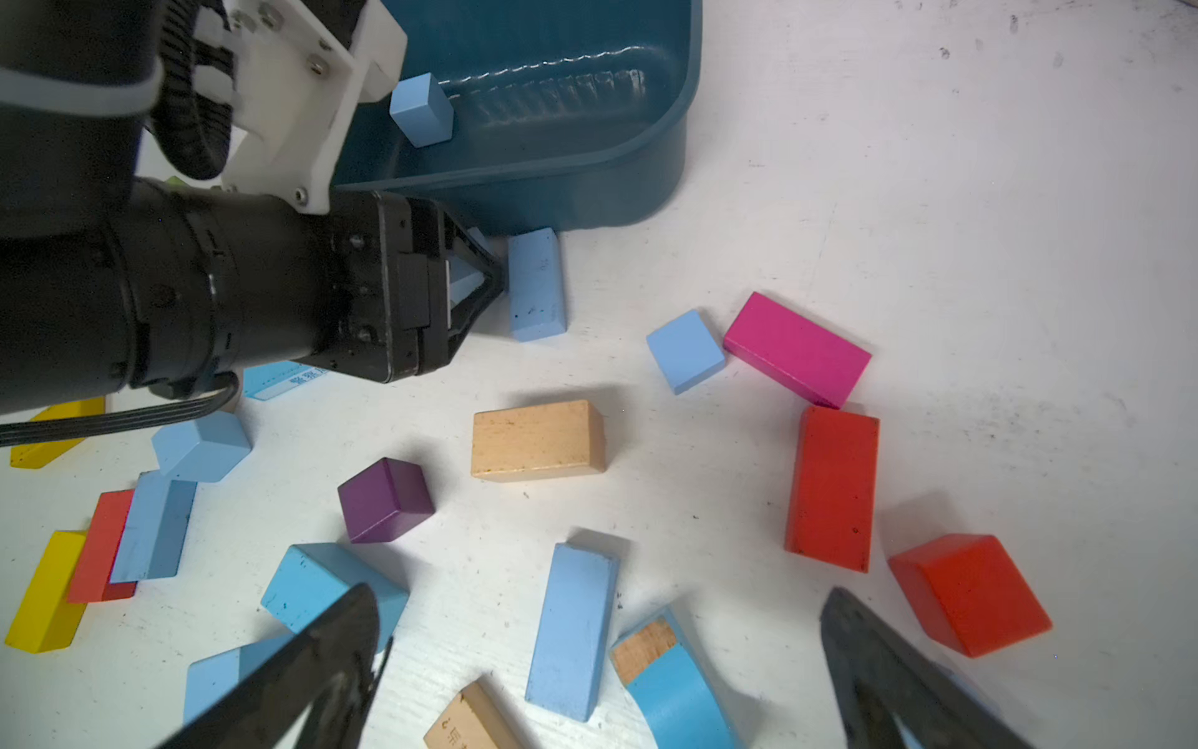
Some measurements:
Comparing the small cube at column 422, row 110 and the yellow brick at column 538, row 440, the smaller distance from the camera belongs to the yellow brick.
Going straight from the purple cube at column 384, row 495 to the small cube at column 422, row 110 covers 239 mm.
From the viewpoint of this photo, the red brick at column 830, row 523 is 175 mm away.
